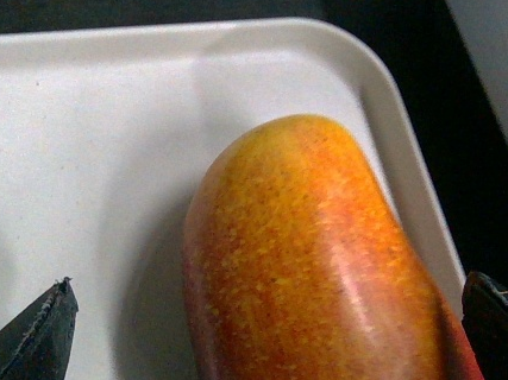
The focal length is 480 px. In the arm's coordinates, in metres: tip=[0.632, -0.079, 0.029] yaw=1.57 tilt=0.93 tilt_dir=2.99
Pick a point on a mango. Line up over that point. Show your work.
Mango: pixel (332, 246)
Where the gripper would land: (266, 294)
Gap right in the image ~ 0.010 m
Gap up in the image ~ 0.007 m
Image right, in the arm's axes = (cos(yaw), sin(yaw)) = (cos(1.57), sin(1.57)) = (0.001, 1.000)
Image up, in the arm's axes = (-sin(yaw), cos(yaw)) = (-1.000, 0.001)
Move = gap right * image right + gap up * image up = 0.010 * (0.001, 1.000) + 0.007 * (-1.000, 0.001) = (-0.007, 0.010) m
Goal = tip + move = (0.632, -0.079) + (-0.007, 0.010) = (0.625, -0.069) m
Length of the move = sqrt((-0.007)**2 + 0.010**2) = 0.012 m
Lined up before moving (within 0.02 m)? 0.012 < 0.02, so yes
